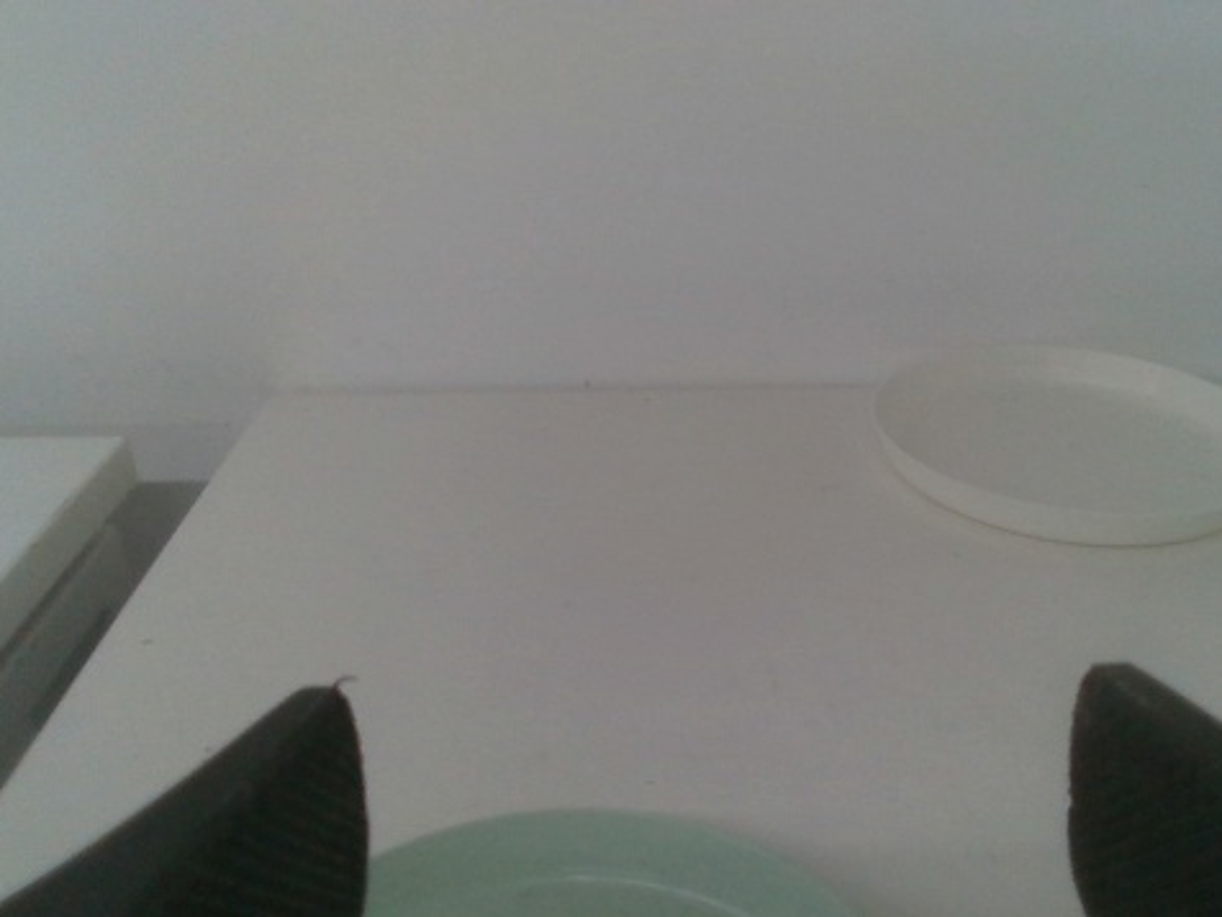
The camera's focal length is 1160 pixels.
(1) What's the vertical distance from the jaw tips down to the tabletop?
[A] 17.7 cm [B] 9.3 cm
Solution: A
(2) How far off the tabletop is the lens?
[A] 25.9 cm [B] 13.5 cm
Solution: A
